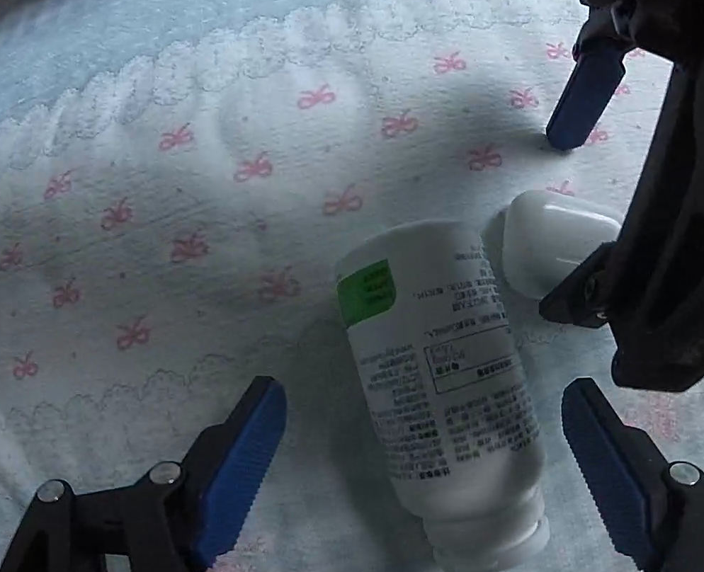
Prompt: Compute the depth of the spot at pixel (234, 479) in camera coordinates.
(A) 9.3 inches (B) 5.5 inches (C) 15.8 inches (D) 3.2 inches
Response: D

Prompt: Quick one: depth of the spot at pixel (413, 541)?
(A) 3.2 inches (B) 5.4 inches (C) 1.8 inches
Response: B

Prompt: Say the depth of the spot at pixel (115, 179).
(A) 6.2 inches (B) 3.1 inches
Response: A

Prompt: Camera-to-spot at pixel (251, 519) range?
(A) 5.5 inches (B) 7.7 inches
Response: A

Prompt: Compute the depth of the spot at pixel (322, 425) in camera coordinates.
(A) 5.8 inches (B) 3.8 inches (C) 2.5 inches
Response: A

